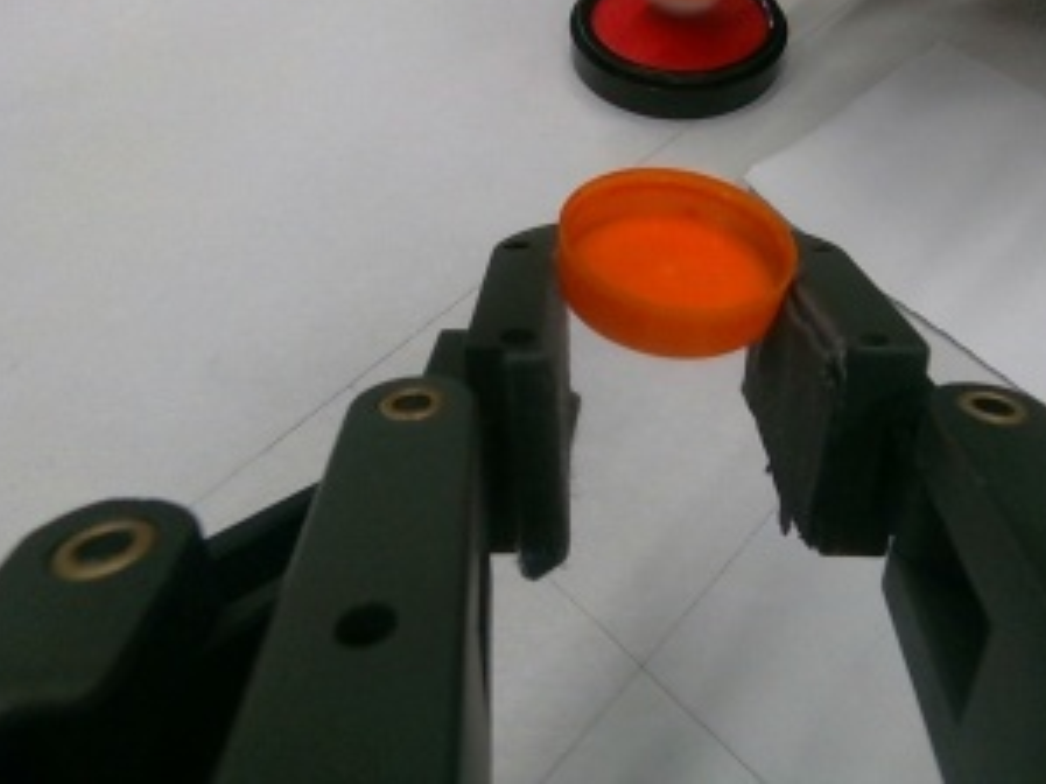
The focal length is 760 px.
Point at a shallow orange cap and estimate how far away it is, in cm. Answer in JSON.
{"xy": [676, 257], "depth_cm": 10.6}
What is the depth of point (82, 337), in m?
0.186
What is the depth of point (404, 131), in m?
0.228
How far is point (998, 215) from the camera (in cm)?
21.1
